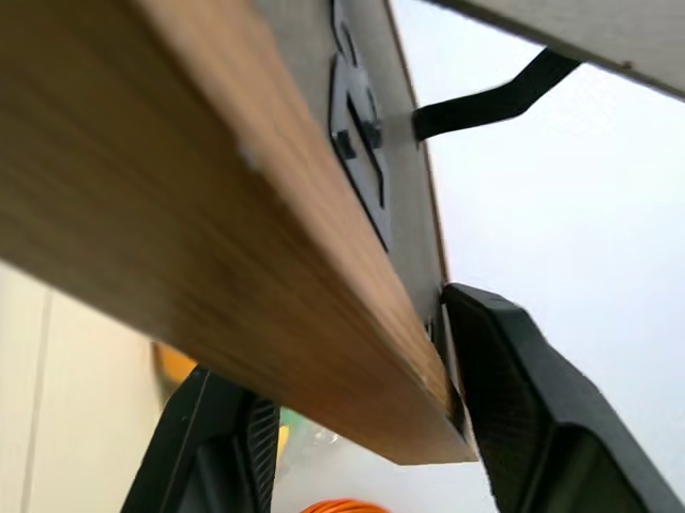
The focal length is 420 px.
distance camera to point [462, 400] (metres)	0.08
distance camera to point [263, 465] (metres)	0.07
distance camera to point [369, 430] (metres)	0.07
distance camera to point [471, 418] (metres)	0.08
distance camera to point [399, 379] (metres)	0.06
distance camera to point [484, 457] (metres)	0.07
